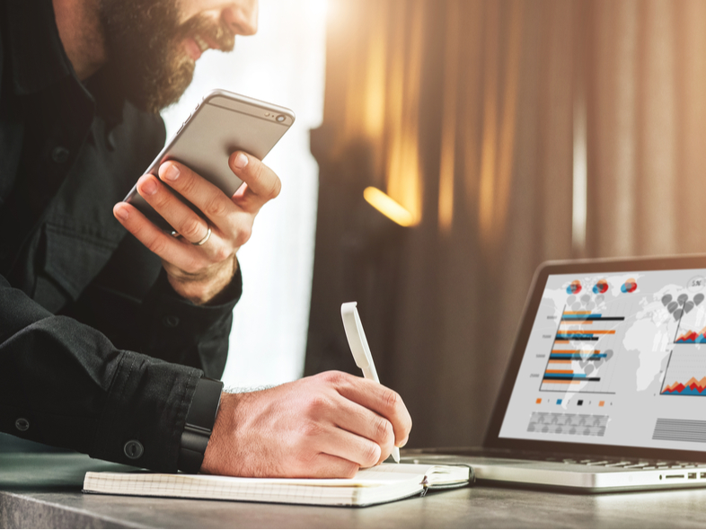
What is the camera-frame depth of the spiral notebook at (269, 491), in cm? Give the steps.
Opposite edges: (83, 491), (470, 483)
Real span across the view ~ 29.4 cm
Span in pixels = sqrt((470 - 83)**2 + (491 - 483)**2) = 387 px
Focal length ~ 730 px
Depth = focal length * real span / span in pixels = 730 * 29.4 / 387 = 55.5 cm
